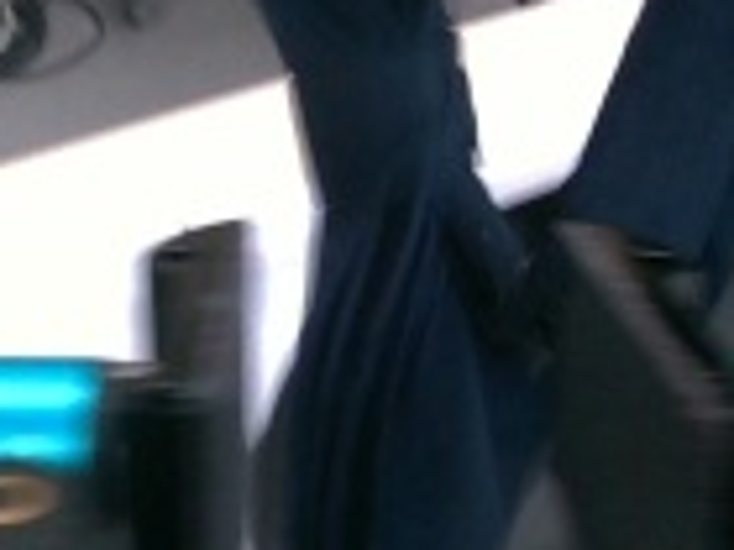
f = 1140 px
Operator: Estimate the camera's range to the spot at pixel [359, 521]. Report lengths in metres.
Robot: 0.159 metres from the camera.
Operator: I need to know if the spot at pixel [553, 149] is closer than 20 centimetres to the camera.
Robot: no
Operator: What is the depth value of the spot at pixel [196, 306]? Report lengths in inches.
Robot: 3.7 inches, roughly.
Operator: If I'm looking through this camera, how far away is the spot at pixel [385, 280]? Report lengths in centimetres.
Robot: Around 14.4 centimetres.
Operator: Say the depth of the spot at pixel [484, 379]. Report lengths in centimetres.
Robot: Roughly 16.3 centimetres.
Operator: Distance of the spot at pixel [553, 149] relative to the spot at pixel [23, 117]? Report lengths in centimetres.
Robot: My estimate is 118.1 centimetres.
